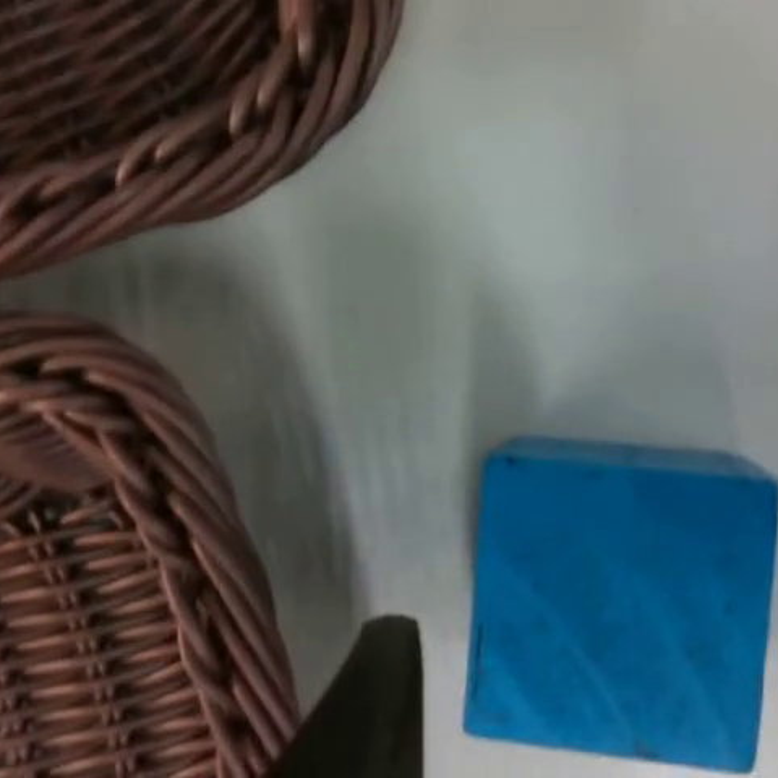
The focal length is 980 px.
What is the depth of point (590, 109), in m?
0.21
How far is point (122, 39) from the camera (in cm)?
21.2
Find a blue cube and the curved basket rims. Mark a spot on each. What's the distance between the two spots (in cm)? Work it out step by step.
Blue cube: pixel (624, 600), depth ~ 16.6 cm
Curved basket rims: pixel (177, 537), depth ~ 16.1 cm
Offset across the image ~ 7.4 cm
Depth offset = 16.6 - 16.1 = 0.5 cm
Total distance = sqrt(offset across the image**2 + depth offset**2) = sqrt(7.4**2 + 0.5**2) = 7.4 cm
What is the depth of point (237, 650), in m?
0.16
